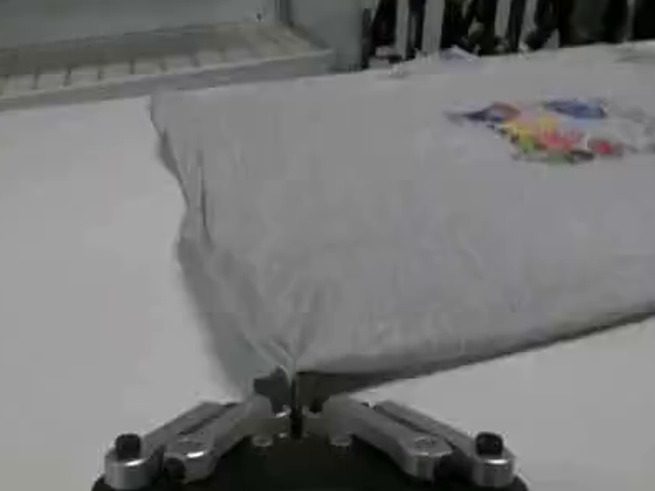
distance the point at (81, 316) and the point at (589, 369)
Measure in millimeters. Looks like 249mm.
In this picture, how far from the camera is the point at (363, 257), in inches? Estimated at 13in.
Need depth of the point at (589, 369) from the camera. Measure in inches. The point at (589, 369) sits about 10in away.
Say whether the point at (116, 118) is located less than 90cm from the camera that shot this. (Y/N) Y.
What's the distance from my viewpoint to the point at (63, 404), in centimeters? The depth is 23cm.
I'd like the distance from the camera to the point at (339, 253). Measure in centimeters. Around 33cm.
